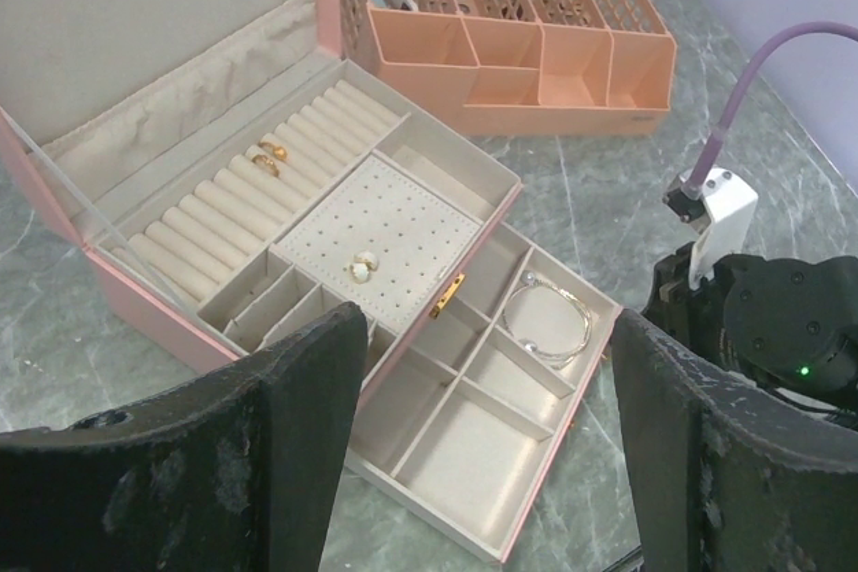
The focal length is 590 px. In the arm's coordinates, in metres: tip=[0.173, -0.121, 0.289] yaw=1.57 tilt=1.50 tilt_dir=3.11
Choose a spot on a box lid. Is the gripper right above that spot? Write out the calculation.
Box lid: pixel (119, 19)
Going straight down, the gripper lands at: (340, 513)
Offset right in the image ≈ -0.166 m
Offset up in the image ≈ 0.190 m
Image right, in the arm's axes = (cos(yaw), sin(yaw)) = (cos(1.57), sin(1.57)) = (0.001, 1.000)
Image up, in the arm's axes = (-sin(yaw), cos(yaw)) = (-1.000, 0.001)
Move = offset right · image right + offset up · image up = -0.166 · (0.001, 1.000) + 0.190 · (-1.000, 0.001) = (-0.190, -0.166) m
New position = tip + move = (0.173, -0.121) + (-0.190, -0.166) = (-0.017, -0.287) m
Length of the move = √((-0.190)² + (-0.166)²) = 0.252 m
Lined up (within 0.02 m)? 0.252 ≥ 0.02, so no
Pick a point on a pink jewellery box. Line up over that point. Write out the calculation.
Pink jewellery box: pixel (209, 150)
Going straight down, the gripper lands at: (340, 513)
Offset right in the image ≈ -0.127 m
Offset up in the image ≈ 0.192 m
Image right, in the arm's axes = (cos(yaw), sin(yaw)) = (cos(1.57), sin(1.57)) = (0.001, 1.000)
Image up, in the arm's axes = (-sin(yaw), cos(yaw)) = (-1.000, 0.001)
Move = offset right · image right + offset up · image up = -0.127 · (0.001, 1.000) + 0.192 · (-1.000, 0.001) = (-0.192, -0.127) m
New position = tip + move = (0.173, -0.121) + (-0.192, -0.127) = (-0.019, -0.248) m
Length of the move = √((-0.192)² + (-0.127)²) = 0.230 m
Lined up to begin with (within 0.02 m)? 0.230 ≥ 0.02, so no
